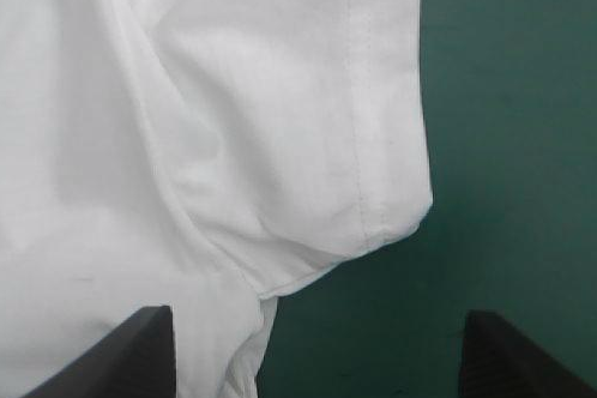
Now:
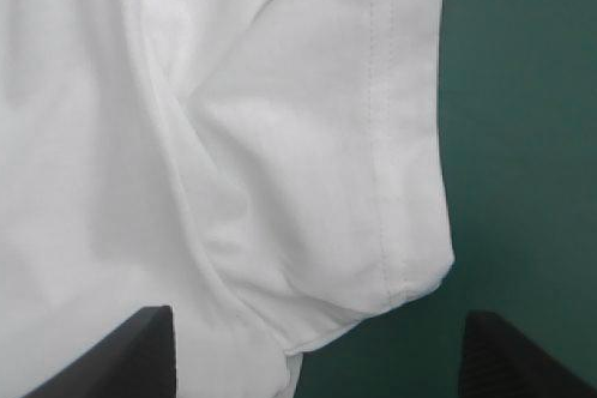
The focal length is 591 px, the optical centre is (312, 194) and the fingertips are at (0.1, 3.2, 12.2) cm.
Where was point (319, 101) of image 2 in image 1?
[294, 33]
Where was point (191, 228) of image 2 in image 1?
[160, 168]
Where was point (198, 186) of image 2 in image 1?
[166, 123]
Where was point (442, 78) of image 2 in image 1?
[424, 7]
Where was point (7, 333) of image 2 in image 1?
out of view
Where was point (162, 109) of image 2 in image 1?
[126, 40]
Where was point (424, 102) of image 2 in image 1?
[405, 35]
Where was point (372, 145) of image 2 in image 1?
[350, 81]
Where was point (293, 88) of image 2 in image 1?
[266, 17]
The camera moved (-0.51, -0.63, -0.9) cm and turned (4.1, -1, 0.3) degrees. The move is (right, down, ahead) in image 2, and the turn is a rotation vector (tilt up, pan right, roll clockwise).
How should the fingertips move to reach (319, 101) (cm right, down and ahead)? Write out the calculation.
Same point in image 1: (294, 33)
Lens distortion: small
With the camera's turn undone = (294, 33) rotated by (-4.1, 1, -0.3) degrees = (304, 78)
Disparity in y = 78 - 101 = -23 px
Pixels from centre = 78 - 194 = -116 px
Depth = (focal length · move down - pixels from centre · move ahead) / disparity = (591 · (-0.63) - (-116) · (-0.9)) / (-23) = (-372.33 - 104.4) / (-23) = -476.73 / (-23) = 20.7 cm
Right of the camera = (x - centre x) · depth / focal length = (319 - 312) · 20.7 / 591 = 0.2 cm
Down from the camera = (y - centre y) · depth / focal length = (101 - 194) · 20.7 / 591 = -3.3 cm
Offset = (right, down, depth) - fingertips = (0.2, -3.3, 20.7) - (0.1, 3.2, 12.2) = (0.1, -6.5, 8.5) cm
Is that point where the fingertips would close? no
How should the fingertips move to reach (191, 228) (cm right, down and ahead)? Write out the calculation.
Same point in image 1: (160, 168)
Lens distortion: small
With the camera's turn undone = (160, 168) rotated by (-4.1, 1, -0.3) degrees = (171, 211)
Disparity in x = 171 - 191 = -20 px
Pixels from centre = 171 - 312 = -141 px
Depth = (focal length · move right - pixels from centre · move ahead) / disparity = (591 · (-0.51) - (-141) · (-0.9)) / (-20) = (-301.41 - 126.9) / (-20) = -428.31 / (-20) = 21.4 cm
Right of the camera = (x - centre x) · depth / focal length = (191 - 312) · 21.4 / 591 = -4.4 cm
Down from the camera = (y - centre y) · depth / focal length = (228 - 194) · 21.4 / 591 = 1.2 cm
Offset = (right, down, depth) - fingertips = (-4.4, 1.2, 21.4) - (0.1, 3.2, 12.2) = (-4.5, -2.0, 9.2) cm
Is that point where the fingertips would close? no
